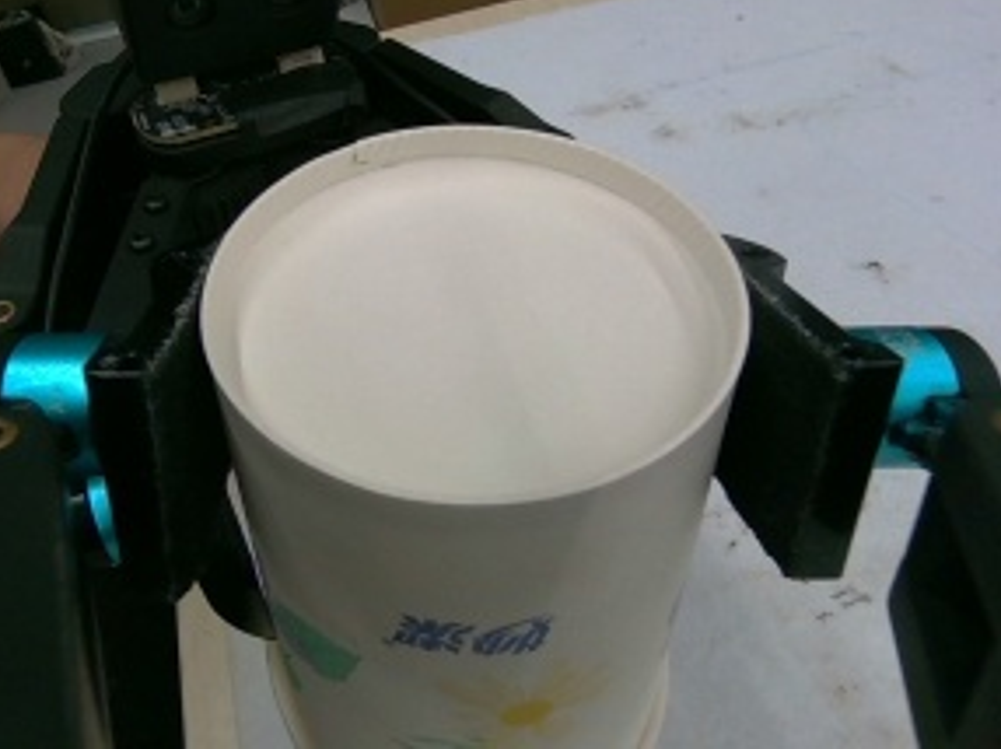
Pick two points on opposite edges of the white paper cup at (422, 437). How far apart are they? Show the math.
Physical size ~ 4.6 cm
Edge pixels: (232, 437), (719, 437)
Apparent size = 719 - 232 = 487 px
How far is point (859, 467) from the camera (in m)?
0.074
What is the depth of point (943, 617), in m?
0.068
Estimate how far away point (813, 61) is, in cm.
41.6
